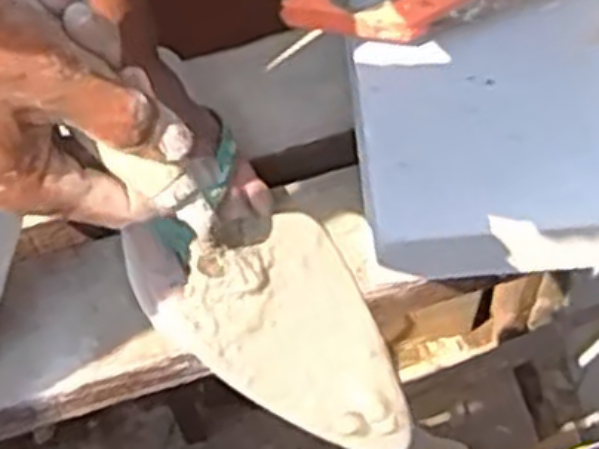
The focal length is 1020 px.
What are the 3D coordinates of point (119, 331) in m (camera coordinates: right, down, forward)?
(-0.130, 0.077, 0.744)

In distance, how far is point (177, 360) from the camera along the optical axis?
2.451 ft

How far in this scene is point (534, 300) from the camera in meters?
2.46

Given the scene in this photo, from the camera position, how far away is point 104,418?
2648 millimetres

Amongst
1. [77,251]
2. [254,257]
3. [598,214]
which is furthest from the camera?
[77,251]

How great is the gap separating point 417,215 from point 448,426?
1.95m

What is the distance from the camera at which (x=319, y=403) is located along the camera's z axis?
1.548 feet

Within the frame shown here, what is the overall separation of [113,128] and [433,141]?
386 mm

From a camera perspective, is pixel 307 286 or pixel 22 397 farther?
pixel 22 397

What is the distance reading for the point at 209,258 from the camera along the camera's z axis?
46.1 centimetres

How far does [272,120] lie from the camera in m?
0.86

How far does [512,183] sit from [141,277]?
27.3 cm

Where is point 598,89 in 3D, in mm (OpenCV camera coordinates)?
(217, -98, 742)

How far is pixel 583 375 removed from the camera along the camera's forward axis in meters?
2.38

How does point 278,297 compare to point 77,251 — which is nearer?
point 278,297

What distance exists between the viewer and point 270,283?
0.47 metres

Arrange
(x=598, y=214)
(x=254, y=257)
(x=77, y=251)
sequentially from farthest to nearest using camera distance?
(x=77, y=251)
(x=598, y=214)
(x=254, y=257)

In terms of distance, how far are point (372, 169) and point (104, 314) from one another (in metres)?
0.22

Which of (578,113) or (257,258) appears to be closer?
(257,258)

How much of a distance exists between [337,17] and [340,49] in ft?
0.41

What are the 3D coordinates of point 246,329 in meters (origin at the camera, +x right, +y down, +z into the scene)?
(-0.024, 0.048, 0.469)

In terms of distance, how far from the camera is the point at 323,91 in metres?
0.86

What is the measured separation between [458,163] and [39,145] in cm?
39.5
